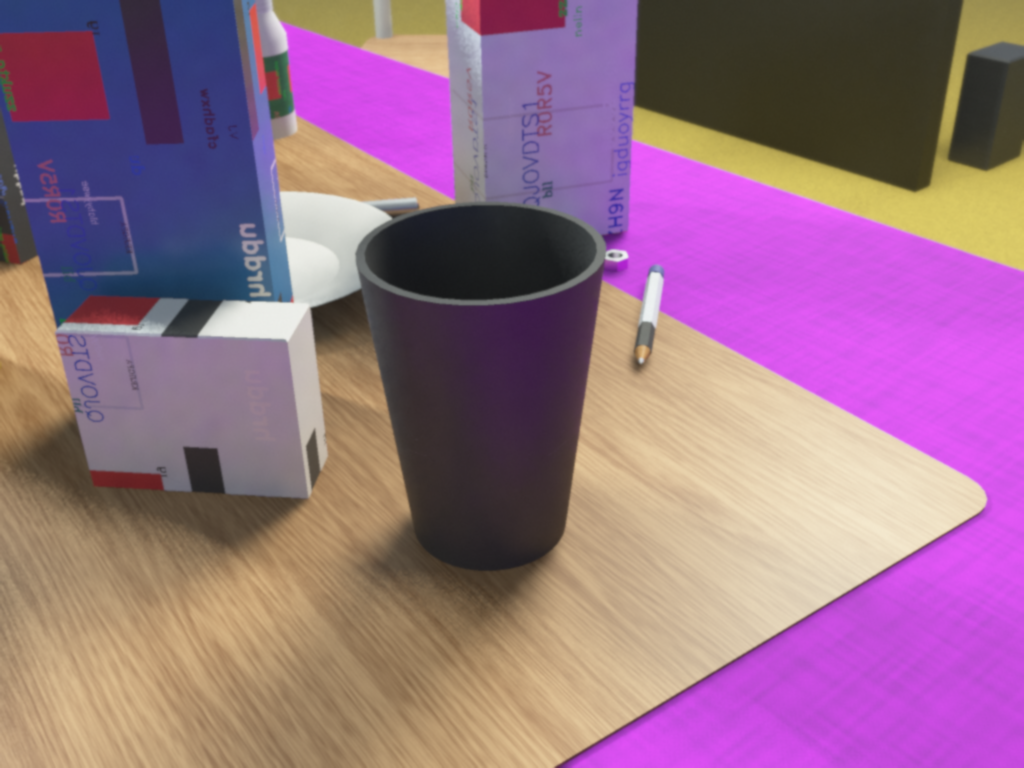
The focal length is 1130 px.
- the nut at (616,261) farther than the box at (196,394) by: 191 mm
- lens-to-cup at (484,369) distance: 348 mm
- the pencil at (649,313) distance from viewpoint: 552 mm
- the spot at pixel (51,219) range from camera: 428 mm
